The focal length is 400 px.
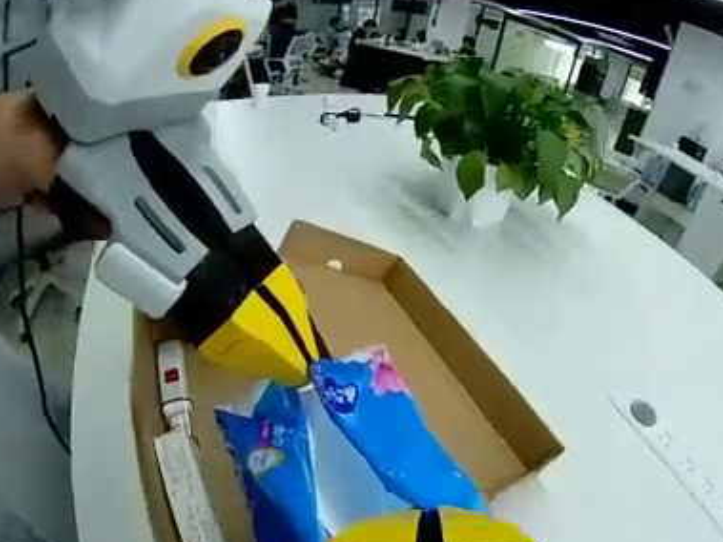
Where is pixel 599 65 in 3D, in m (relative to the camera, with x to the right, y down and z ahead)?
(3.438, -3.367, 4.850)

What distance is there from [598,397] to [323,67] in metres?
5.841

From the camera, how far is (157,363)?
355 mm

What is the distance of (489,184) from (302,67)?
5.104 m

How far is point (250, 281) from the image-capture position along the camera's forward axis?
0.154 meters

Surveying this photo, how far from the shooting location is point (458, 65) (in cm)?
57.9

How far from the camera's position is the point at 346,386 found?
159mm

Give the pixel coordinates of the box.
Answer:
[428,359]

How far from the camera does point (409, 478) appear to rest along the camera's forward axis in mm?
123

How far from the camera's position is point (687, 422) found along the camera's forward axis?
1.154 ft

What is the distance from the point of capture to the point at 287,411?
0.150 metres

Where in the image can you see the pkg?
[342, 455]

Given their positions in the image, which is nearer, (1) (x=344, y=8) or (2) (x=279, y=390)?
(2) (x=279, y=390)

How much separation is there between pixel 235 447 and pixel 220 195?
0.338 ft

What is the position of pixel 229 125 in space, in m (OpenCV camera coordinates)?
(-0.421, -0.462, 1.162)

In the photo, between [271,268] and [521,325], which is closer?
[271,268]

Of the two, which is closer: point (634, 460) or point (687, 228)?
point (634, 460)

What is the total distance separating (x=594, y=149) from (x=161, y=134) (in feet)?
2.115

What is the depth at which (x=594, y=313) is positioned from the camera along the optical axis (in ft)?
1.709
